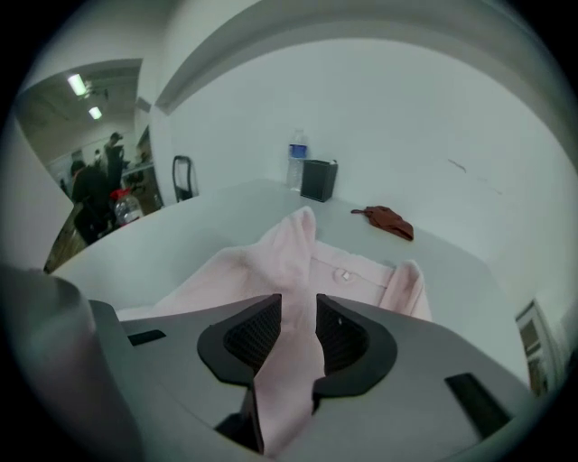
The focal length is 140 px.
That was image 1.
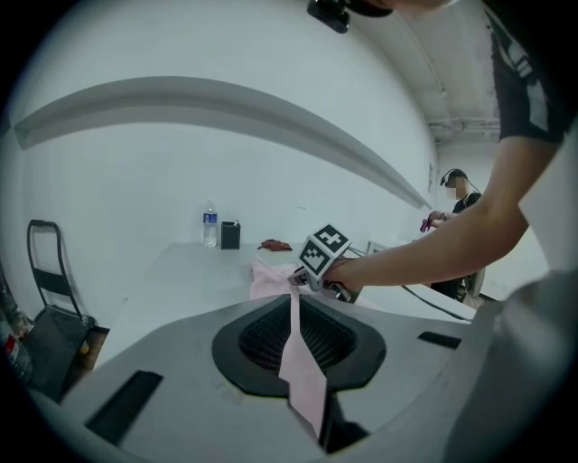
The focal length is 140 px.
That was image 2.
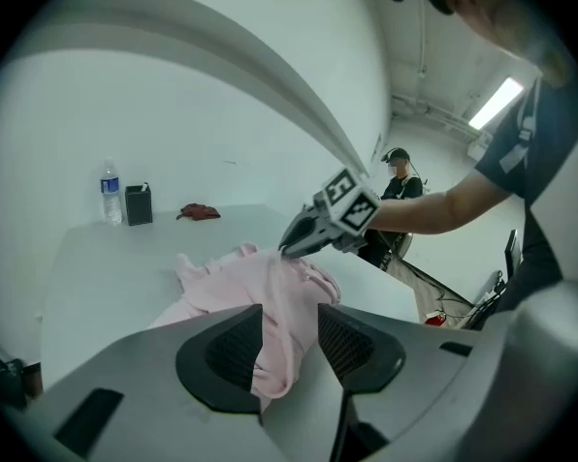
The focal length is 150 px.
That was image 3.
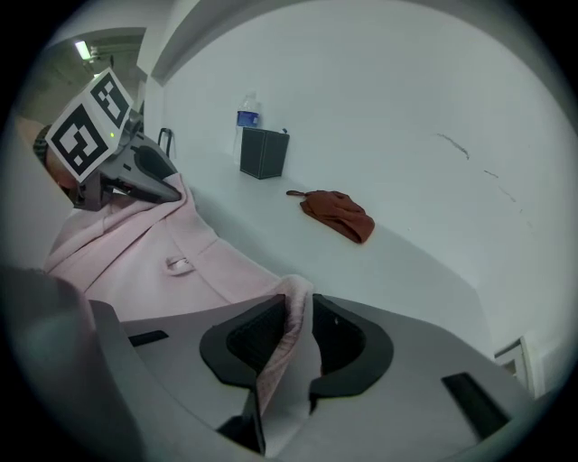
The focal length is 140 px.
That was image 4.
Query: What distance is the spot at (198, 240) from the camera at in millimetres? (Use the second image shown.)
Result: The camera sees the spot at (198, 240) at a depth of 602 mm.
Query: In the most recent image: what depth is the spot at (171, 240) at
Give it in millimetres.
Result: The camera sees the spot at (171, 240) at a depth of 135 mm.
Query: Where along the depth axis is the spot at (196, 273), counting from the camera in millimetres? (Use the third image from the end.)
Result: The picture puts the spot at (196, 273) at a depth of 373 mm.
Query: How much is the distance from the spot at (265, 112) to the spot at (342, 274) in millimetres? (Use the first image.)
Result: distance from the spot at (265, 112) to the spot at (342, 274) is roughly 627 mm
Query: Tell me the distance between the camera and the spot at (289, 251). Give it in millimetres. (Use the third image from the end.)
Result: The estimated depth of the spot at (289, 251) from the camera is 715 mm.
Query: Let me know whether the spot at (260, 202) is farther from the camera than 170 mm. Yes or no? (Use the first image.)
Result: Yes
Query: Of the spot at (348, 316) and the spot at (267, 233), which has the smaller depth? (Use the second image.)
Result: Between the spot at (348, 316) and the spot at (267, 233), the one more in the foreground is the spot at (348, 316).
